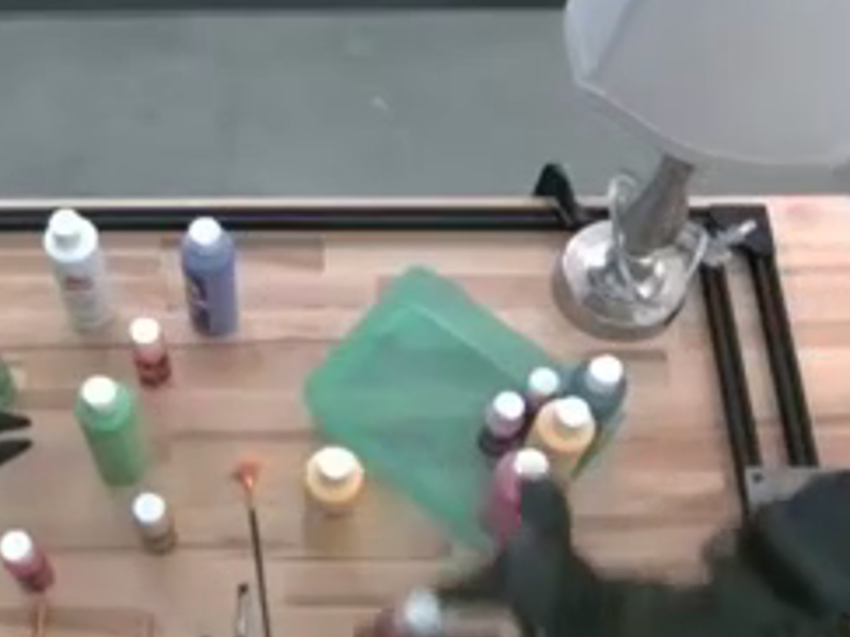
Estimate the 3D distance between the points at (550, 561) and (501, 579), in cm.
7.4
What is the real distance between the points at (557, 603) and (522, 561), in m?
0.033
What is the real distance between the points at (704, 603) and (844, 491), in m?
0.131
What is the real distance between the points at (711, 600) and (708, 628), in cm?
1.4
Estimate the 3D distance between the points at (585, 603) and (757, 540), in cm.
10.3
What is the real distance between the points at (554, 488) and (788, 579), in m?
0.150
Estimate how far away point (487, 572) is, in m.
0.710
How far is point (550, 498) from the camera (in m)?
0.717
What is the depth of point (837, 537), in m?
0.623
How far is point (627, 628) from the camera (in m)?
0.649
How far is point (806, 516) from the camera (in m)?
0.629
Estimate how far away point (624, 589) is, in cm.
66.3
